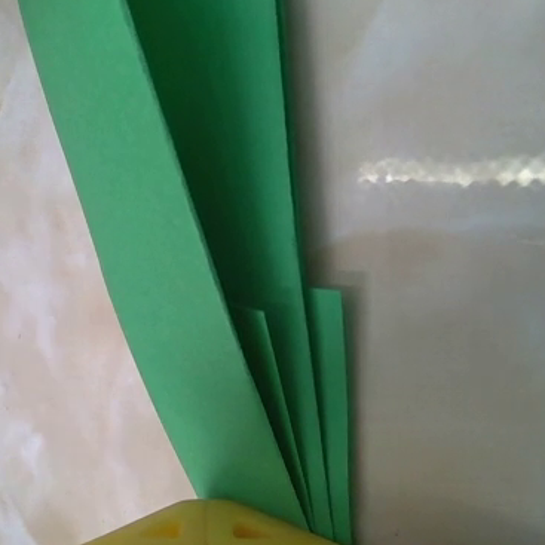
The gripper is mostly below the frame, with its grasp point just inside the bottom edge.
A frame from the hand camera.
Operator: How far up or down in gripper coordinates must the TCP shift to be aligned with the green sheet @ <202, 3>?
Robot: Up 8 centimetres
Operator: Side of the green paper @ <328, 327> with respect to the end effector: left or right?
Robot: Right
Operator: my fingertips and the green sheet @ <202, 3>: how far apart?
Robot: 8 centimetres
